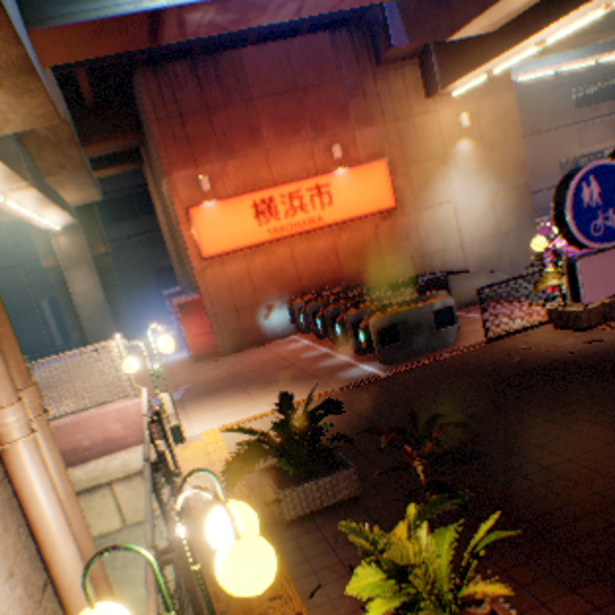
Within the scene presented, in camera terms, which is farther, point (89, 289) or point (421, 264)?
point (89, 289)

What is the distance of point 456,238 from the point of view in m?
22.4

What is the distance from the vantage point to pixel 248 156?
807 inches

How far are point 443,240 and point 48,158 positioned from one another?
42.6 feet

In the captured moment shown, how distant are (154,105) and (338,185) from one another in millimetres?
6082

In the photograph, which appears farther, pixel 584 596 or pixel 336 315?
pixel 336 315

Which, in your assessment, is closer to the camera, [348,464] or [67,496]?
[67,496]

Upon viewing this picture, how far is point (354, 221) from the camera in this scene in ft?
70.4

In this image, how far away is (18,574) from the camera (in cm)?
362

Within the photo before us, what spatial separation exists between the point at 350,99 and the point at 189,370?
10.1m

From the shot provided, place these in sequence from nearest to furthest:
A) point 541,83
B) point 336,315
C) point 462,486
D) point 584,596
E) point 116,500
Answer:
point 584,596, point 462,486, point 116,500, point 336,315, point 541,83

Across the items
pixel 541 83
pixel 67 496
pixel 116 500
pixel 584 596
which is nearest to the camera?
pixel 67 496

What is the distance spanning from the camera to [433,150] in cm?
2203

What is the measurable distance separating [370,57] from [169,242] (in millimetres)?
11953

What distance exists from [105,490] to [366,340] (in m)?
6.18

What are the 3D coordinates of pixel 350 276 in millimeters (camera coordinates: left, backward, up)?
(-1483, -21515, 946)

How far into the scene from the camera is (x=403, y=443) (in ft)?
15.1

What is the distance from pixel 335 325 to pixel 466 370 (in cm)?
570

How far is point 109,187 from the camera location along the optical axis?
4292 cm

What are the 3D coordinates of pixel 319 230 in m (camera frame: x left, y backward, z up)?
(-0.41, -21.18, 2.39)

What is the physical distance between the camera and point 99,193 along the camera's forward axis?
27818 mm

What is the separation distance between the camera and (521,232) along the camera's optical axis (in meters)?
23.1

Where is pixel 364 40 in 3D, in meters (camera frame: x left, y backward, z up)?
(-1.84, -21.24, 8.31)
